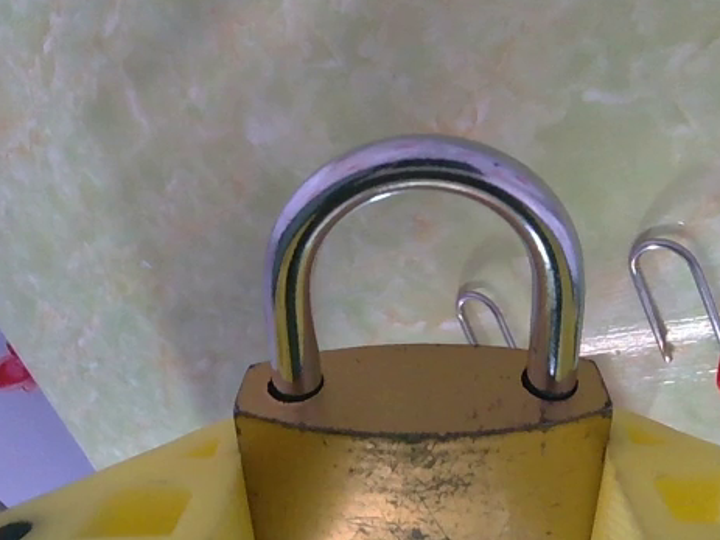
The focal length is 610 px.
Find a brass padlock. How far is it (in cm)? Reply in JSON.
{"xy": [426, 459], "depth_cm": 7.1}
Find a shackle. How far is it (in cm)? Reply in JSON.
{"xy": [381, 168], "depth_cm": 7.0}
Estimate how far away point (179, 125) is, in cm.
36.3
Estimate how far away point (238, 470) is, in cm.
7.7
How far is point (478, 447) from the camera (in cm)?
7.1
